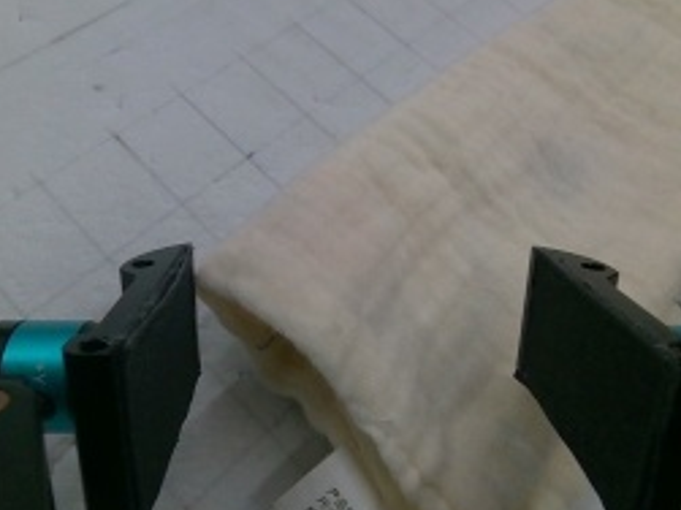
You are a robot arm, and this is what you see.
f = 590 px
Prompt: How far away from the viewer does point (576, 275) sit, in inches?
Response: 3.3 inches.

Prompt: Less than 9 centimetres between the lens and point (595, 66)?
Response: Nope.

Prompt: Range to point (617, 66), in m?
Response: 0.146 metres.

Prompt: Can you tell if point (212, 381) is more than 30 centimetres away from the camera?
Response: Nope.

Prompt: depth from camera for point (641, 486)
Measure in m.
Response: 0.067 metres.

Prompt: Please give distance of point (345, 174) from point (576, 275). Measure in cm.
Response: 4.8 centimetres.

